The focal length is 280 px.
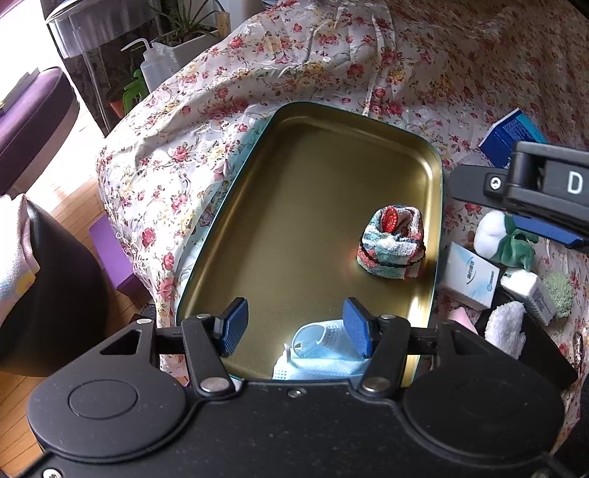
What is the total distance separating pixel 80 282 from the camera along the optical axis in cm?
43.8

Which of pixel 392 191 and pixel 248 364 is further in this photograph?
pixel 392 191

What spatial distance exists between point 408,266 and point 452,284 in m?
0.070

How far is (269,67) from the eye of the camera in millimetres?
312

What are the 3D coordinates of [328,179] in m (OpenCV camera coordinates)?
(0.034, -0.066, 0.294)

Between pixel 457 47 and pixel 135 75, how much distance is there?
0.773 meters

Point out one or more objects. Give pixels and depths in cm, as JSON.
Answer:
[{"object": "gold tin tray", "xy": [317, 177], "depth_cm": 29.4}, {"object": "white towel", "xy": [504, 327], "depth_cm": 18.7}, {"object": "light blue face mask", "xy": [320, 353], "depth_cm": 16.8}, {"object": "small white box", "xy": [468, 276], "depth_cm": 24.6}, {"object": "rolled striped cloth", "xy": [392, 248], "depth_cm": 20.1}]

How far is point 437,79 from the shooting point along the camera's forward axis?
327mm

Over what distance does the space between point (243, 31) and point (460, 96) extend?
36.0cm

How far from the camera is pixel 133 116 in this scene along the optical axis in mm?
349

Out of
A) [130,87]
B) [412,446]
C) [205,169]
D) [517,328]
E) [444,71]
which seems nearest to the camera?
[412,446]

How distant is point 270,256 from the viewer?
257 millimetres

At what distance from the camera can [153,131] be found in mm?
296

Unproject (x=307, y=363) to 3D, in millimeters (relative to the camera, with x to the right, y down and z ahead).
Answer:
(7, 84, 174)

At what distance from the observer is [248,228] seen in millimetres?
265

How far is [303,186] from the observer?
289 millimetres

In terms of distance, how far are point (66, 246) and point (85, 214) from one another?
331 millimetres

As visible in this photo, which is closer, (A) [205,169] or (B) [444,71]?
(A) [205,169]
